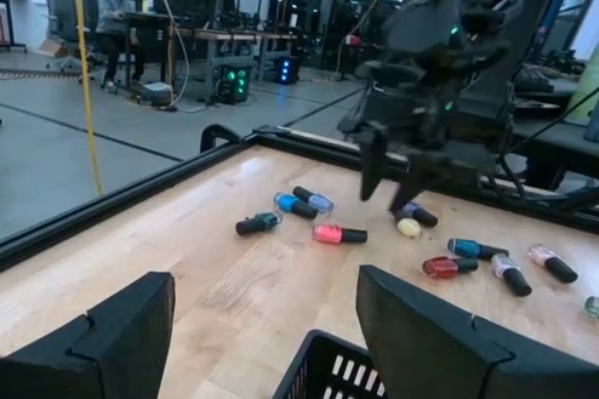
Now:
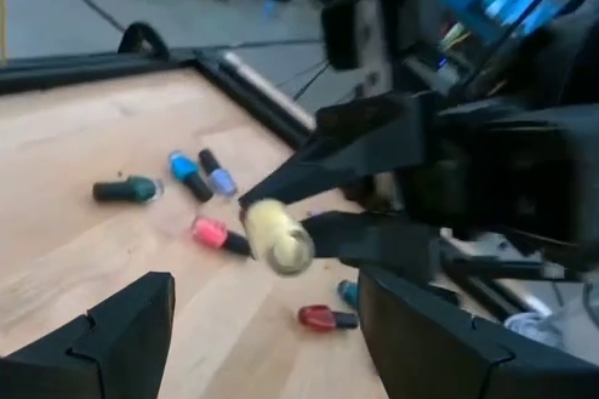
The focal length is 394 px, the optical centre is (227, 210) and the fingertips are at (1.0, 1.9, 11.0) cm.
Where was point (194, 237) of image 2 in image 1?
[318, 240]
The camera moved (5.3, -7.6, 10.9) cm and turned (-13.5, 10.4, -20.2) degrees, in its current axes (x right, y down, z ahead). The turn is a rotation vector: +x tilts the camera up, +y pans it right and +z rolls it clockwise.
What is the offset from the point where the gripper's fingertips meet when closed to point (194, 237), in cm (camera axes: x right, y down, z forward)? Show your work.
Same point in image 1: (318, 240)
Lens distortion: small
Corrected for the turn = (318, 240) rotated by (13.5, -10.4, 20.2) degrees = (247, 165)
Parallax in y = 165 - 237 = -72 px
Pixels from centre = 165 - 210 = -45 px
Depth = (focal length * move down - pixels from centre * move ahead) / parallax = (394 * (-7.6) - (-45) * 10.9) / (-72) = (-2994.4 - (-490.5)) / (-72) = -2503.9 / (-72) = 34.8 cm
Right of the camera = (x - centre x) * depth / focal length = (194 - 227) * 34.8 / 394 = -2.9 cm
Down from the camera = (y - centre y) * depth / focal length = (237 - 210) * 34.8 / 394 = 2.4 cm
Offset = (right, down, depth) - fingertips = (-2.9, 2.4, 34.8) - (1.0, 1.9, 11.0) = (-3.9, 0.5, 23.8) cm
Is that point where the fingertips would close? no
